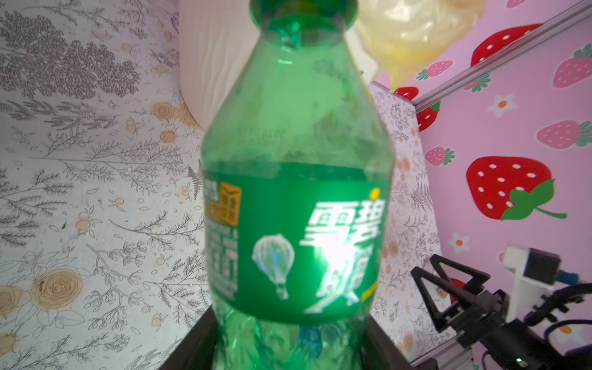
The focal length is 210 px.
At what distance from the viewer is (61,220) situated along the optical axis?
0.238m

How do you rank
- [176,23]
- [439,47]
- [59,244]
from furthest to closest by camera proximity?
1. [176,23]
2. [59,244]
3. [439,47]

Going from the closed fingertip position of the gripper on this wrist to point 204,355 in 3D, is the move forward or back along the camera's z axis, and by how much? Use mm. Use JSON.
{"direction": "back", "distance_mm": 24}

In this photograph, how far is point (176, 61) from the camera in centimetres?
34.2

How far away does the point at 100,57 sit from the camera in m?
0.288

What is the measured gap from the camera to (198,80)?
0.258m

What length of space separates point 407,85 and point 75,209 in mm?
885

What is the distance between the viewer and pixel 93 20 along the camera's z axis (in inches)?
11.51

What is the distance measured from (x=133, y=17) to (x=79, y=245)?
321 mm

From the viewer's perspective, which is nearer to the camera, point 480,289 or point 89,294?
point 89,294

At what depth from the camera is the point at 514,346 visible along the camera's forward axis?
0.259m

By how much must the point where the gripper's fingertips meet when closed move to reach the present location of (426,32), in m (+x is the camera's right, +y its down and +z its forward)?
(0.094, -0.152, 0.044)

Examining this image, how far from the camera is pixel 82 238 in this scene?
0.245 metres

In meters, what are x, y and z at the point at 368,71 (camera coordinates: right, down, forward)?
(0.072, -0.102, 0.183)

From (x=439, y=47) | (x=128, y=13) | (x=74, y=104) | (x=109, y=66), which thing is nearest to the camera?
(x=439, y=47)

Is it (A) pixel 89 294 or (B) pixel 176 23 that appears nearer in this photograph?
(A) pixel 89 294

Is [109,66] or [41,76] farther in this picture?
[109,66]

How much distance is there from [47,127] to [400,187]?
2.354ft

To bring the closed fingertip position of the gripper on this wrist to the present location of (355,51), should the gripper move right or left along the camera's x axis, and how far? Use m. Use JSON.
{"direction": "right", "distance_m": 0.053}

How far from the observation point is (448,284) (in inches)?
11.25

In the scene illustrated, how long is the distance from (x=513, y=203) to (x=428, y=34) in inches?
27.15

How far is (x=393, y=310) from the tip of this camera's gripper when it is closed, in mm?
514

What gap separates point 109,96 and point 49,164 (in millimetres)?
108

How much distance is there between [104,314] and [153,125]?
0.775 feet

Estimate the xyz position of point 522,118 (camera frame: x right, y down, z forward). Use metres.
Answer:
(0.638, -0.193, 0.562)

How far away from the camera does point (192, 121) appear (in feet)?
1.100

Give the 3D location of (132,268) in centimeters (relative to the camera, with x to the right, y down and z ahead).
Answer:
(-19.7, 8.7, 26.3)
